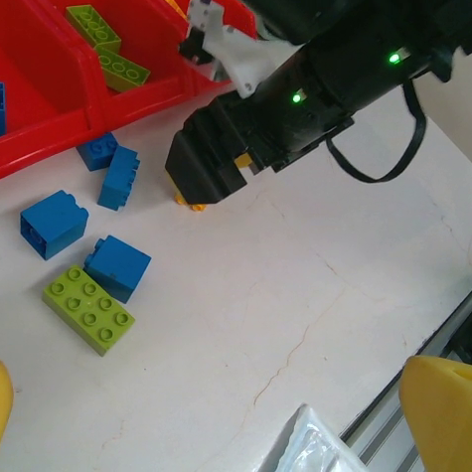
Prompt: the green brick at pixel x=75, y=297, width
Response: approximately 3.5 centimeters

Prompt: How wide should I open the fingers to get around the blue brick at pixel x=53, y=224?
Response: approximately 4.9 centimeters

Prompt: Estimate the physical length of the green brick at pixel x=75, y=297 from the picture.
Response: approximately 6.2 centimeters

Prompt: Is the green lego at pixel x=123, y=75 or the green brick at pixel x=75, y=297 the nearer one?
Response: the green brick

